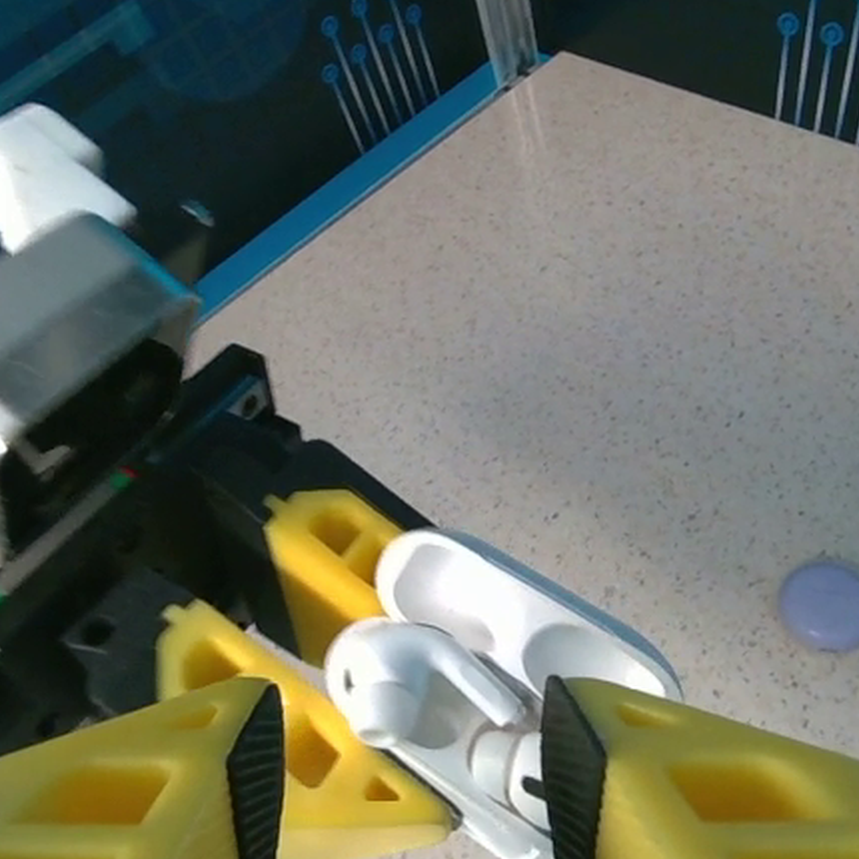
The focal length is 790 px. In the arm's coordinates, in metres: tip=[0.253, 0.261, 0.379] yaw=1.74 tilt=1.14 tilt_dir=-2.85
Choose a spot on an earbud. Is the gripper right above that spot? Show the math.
Earbud: pixel (382, 662)
Where the gripper would land: (497, 811)
Gap right in the picture ~ -0.015 m
Gap up in the picture ~ 0.023 m
Picture right, in the arm's axes = (cos(yaw), sin(yaw)) = (cos(1.74), sin(1.74)) = (-0.168, 0.986)
Picture up, in the arm's axes = (-sin(yaw), cos(yaw)) = (-0.986, -0.168)
Move = gap right * picture right + gap up * picture up = -0.015 * (-0.168, 0.986) + 0.023 * (-0.986, -0.168) = (-0.020, -0.019) m
Target = tip + move = (0.253, 0.261) + (-0.020, -0.019) = (0.233, 0.242) m
Distance to move = sqrt((-0.020)**2 + (-0.019)**2) = 0.028 m
Lined up (within 0.02 m)? 0.028 >= 0.02, so no
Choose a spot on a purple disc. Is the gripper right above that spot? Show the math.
Purple disc: pixel (830, 608)
Where the gripper would land: (497, 811)
Gap right in the picture ~ 0.136 m
Gap up in the picture ~ 0.150 m
Picture right, in the arm's axes = (cos(yaw), sin(yaw)) = (cos(1.74), sin(1.74)) = (-0.168, 0.986)
Picture up, in the arm's axes = (-sin(yaw), cos(yaw)) = (-0.986, -0.168)
Move = gap right * picture right + gap up * picture up = 0.136 * (-0.168, 0.986) + 0.150 * (-0.986, -0.168) = (-0.171, 0.109) m
Target = tip + move = (0.253, 0.261) + (-0.171, 0.109) = (0.082, 0.370) m
Distance to move = sqrt((-0.171)**2 + 0.109**2) = 0.203 m
Lined up (within 0.02 m)? 0.203 >= 0.02, so no
